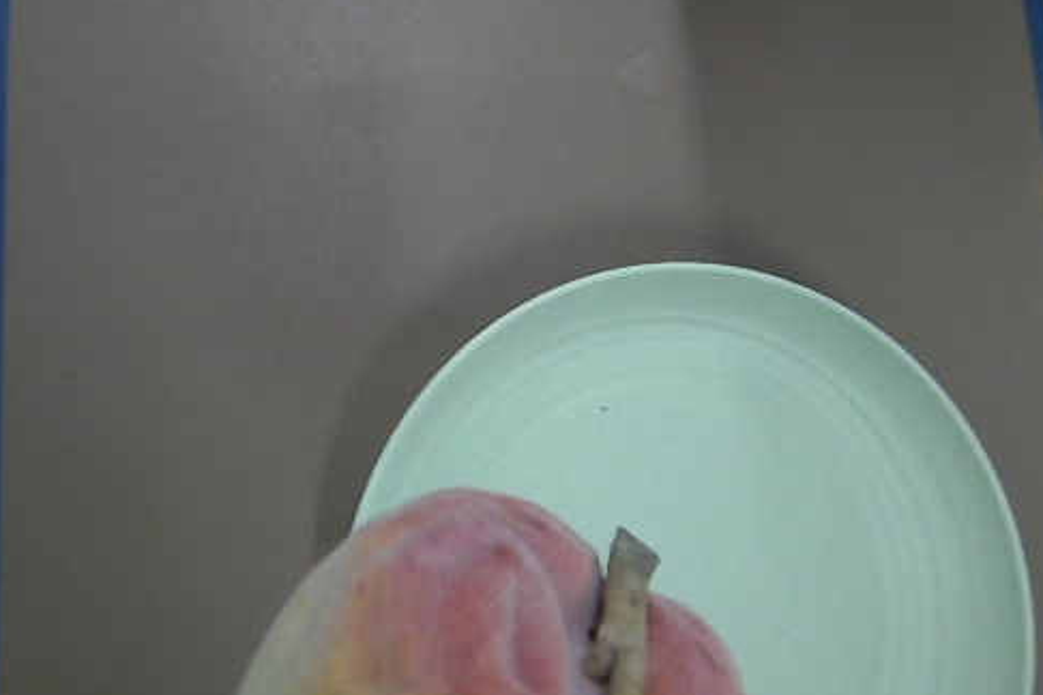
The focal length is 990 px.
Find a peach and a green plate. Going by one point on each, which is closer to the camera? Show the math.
Peach: pixel (438, 631), depth: about 14.1 cm
Green plate: pixel (711, 410), depth: about 34.8 cm
Comparison: 14.1 < 34.8
Closer to the camera: peach
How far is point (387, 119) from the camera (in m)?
0.360
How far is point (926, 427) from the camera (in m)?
0.341
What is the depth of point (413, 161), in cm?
35.8
